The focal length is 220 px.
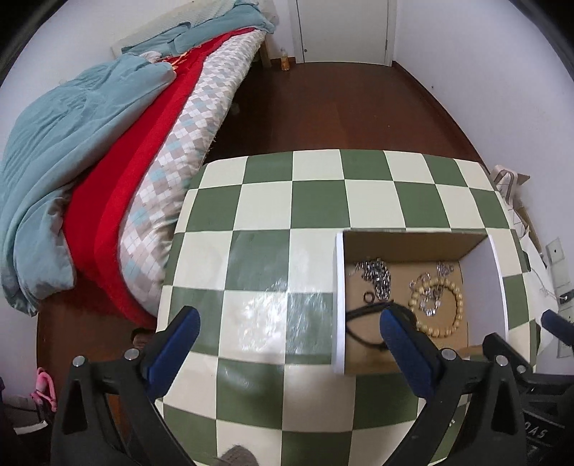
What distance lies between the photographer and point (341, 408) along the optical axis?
17.1cm

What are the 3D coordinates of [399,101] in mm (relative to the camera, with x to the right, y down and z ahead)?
(733, -938, 1099)

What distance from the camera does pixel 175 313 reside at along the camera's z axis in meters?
0.234

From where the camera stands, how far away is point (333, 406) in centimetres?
17.4

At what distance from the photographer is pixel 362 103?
1.097 meters

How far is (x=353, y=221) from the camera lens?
262 mm

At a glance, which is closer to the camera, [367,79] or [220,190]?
[220,190]

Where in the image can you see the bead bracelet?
(458,316)

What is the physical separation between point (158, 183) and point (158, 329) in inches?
9.48

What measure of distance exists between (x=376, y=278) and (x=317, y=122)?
1.049 m

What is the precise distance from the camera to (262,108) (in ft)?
3.780

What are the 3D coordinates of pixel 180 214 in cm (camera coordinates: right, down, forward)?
(-16.2, -4.2, 29.9)

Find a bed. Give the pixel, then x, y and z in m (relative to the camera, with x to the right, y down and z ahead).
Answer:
(118, 172), at (-0.318, -0.132, 0.305)

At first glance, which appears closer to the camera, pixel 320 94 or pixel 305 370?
pixel 305 370

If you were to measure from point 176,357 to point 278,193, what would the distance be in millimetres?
249

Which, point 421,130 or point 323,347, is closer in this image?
point 323,347

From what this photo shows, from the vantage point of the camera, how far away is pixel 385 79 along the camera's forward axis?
4.192 ft

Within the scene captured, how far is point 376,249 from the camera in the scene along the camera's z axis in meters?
0.204

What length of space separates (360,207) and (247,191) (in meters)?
0.155
